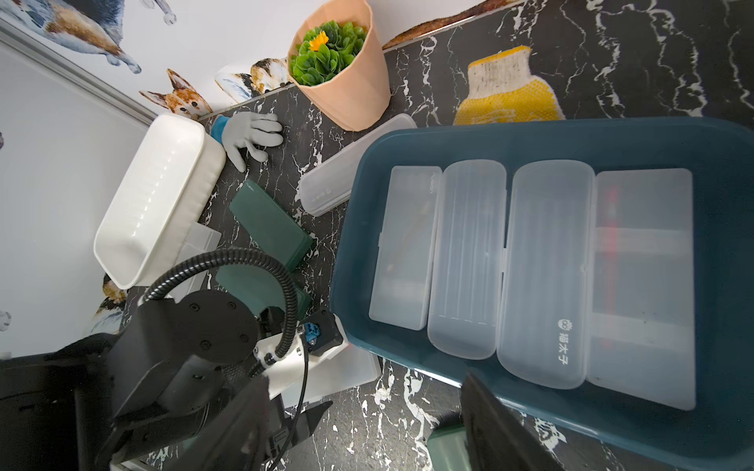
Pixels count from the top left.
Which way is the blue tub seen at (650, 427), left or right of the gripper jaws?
right
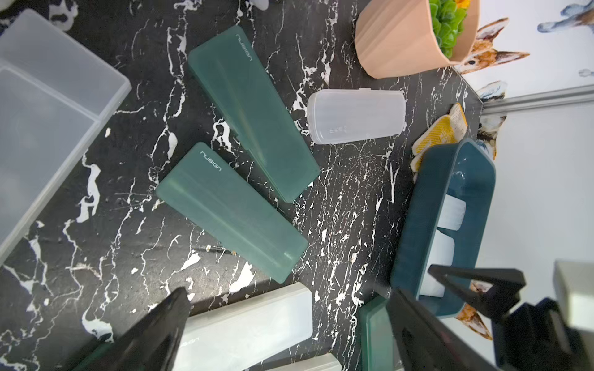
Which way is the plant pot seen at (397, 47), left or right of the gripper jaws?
right
